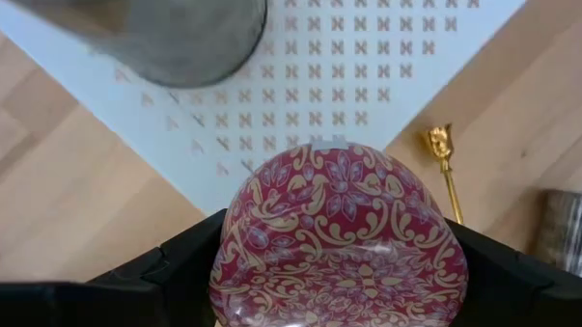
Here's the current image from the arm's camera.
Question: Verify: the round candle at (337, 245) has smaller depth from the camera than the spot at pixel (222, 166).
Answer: yes

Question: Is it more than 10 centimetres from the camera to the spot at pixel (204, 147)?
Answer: yes

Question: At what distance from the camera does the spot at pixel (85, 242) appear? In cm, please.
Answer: 30.5 centimetres

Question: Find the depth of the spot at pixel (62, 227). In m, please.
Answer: 0.303 metres

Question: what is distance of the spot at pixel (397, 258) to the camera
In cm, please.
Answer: 7.0 centimetres

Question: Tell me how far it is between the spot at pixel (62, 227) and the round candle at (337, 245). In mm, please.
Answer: 333 millimetres

